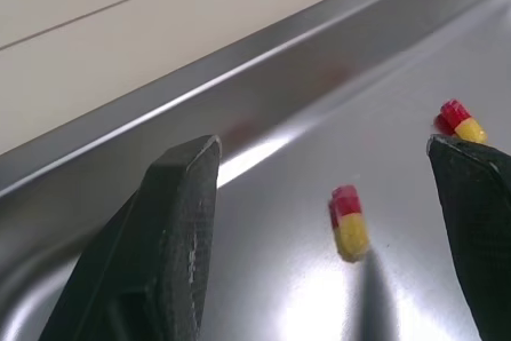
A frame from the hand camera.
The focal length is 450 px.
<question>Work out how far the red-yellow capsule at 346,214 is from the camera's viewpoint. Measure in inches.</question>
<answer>Estimated at 5.1 inches.</answer>
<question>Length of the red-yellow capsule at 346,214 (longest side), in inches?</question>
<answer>I'd say 0.8 inches.</answer>
